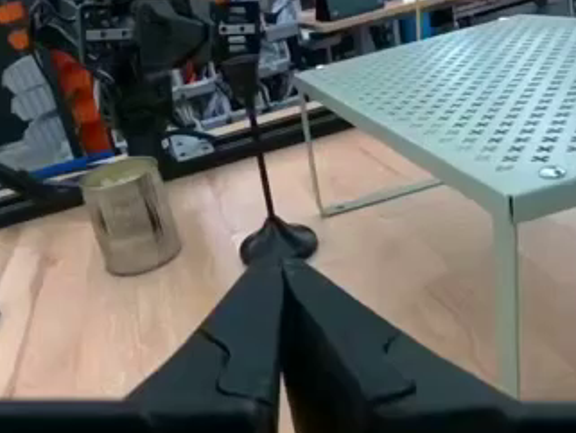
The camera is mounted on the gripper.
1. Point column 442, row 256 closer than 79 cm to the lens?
Yep
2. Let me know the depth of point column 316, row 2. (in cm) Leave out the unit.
232.4
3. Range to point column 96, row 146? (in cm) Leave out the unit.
269.2
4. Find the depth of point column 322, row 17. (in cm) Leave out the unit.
233.0
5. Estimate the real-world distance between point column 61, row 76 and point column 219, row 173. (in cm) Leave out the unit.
212.8
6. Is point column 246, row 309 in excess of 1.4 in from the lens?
Yep
